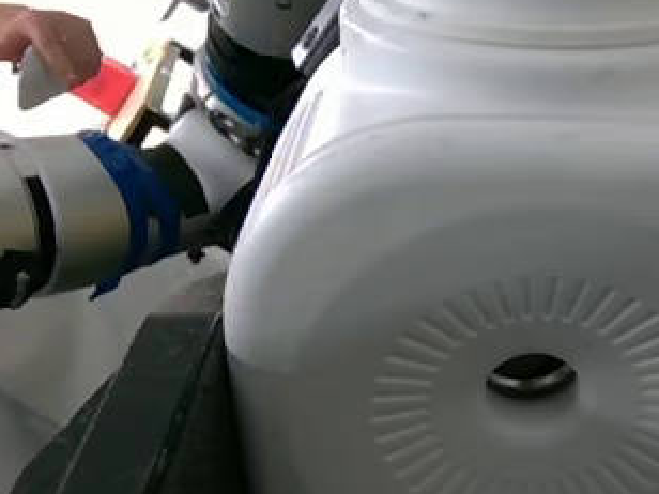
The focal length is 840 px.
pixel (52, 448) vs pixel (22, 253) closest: pixel (52, 448)
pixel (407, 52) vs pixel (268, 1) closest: pixel (407, 52)
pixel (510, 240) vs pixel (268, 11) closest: pixel (510, 240)
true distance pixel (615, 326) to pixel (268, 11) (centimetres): 22.1
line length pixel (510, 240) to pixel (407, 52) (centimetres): 1.8
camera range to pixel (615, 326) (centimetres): 6.9
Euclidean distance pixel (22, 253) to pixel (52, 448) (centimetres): 26.7
